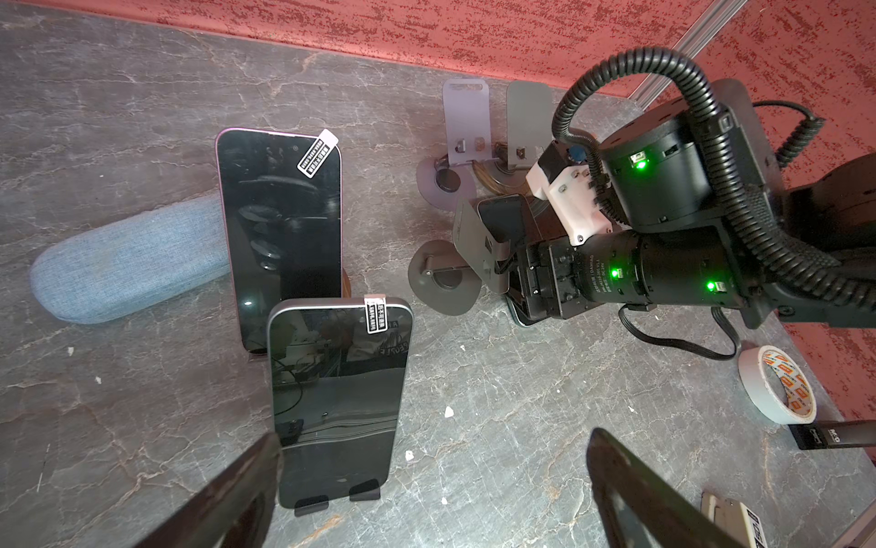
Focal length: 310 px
Straight-line range from the fingertips to the blue fabric case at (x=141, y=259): 26.7cm.
